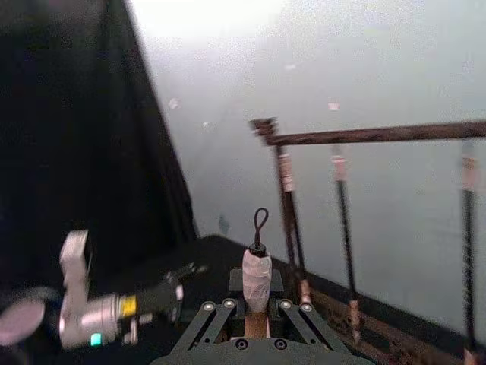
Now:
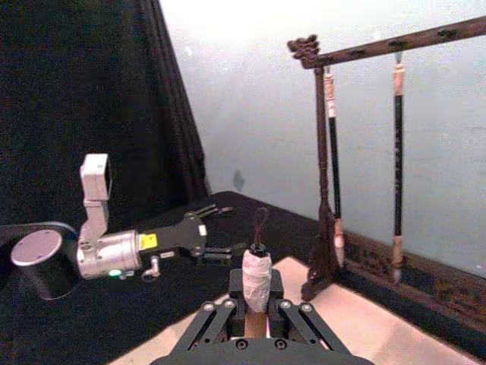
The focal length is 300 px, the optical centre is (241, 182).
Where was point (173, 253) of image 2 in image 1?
[151, 316]
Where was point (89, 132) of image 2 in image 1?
[79, 183]
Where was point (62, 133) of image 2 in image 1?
[52, 186]
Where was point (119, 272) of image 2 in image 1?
[100, 336]
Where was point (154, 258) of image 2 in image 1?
[133, 322]
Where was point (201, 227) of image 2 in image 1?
[178, 289]
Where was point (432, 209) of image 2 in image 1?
[395, 261]
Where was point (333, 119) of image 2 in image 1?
[290, 192]
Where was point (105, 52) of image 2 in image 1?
[94, 107]
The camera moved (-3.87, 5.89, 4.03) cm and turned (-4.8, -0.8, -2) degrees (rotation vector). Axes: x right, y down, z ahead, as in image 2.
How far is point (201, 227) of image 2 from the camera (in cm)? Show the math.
Same point in image 1: (178, 289)
Lens distortion: small
With the camera's turn undone = (178, 289) rotated by (4.8, 0.8, 2) degrees = (181, 259)
Parallax in y = 259 - 227 = 32 px
Pixels from centre = 259 - 182 = 77 px
Depth = (focal length * move down - pixels from centre * move ahead) / parallax = (300 * 5.89 - 77 * 4.03) / 32 = (1767 - 310.31) / 32 = 1456.69 / 32 = 45.5 cm
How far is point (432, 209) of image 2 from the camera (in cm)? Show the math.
Same point in image 1: (395, 261)
Lens distortion: small
With the camera's turn undone = (395, 261) rotated by (4.8, 0.8, 2) degrees = (395, 240)
Parallax in x = 395 - 432 = -37 px
Pixels from centre = 395 - 241 = 154 px
Depth = (focal length * move right - pixels from centre * move ahead) / parallax = (300 * (-3.87) - 154 * 4.03) / (-37) = (-1161 - 620.62) / (-37) = -1781.62 / (-37) = 48.2 cm
